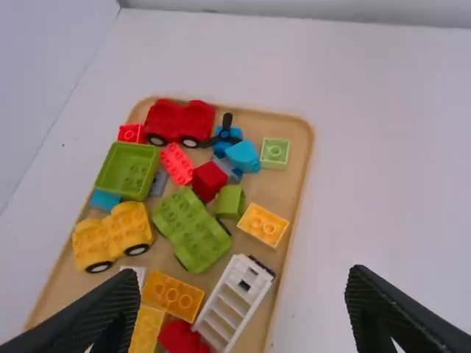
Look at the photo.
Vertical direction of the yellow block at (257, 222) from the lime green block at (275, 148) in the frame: down
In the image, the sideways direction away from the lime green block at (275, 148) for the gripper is left.
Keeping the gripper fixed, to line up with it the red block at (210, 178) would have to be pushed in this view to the right.
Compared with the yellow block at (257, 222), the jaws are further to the left in the image.
